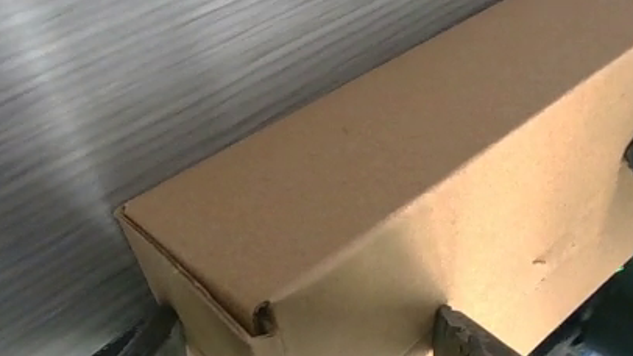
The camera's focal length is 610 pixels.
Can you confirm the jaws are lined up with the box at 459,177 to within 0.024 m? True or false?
False.

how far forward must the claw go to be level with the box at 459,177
About 10 mm.

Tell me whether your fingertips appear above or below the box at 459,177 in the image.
Below.

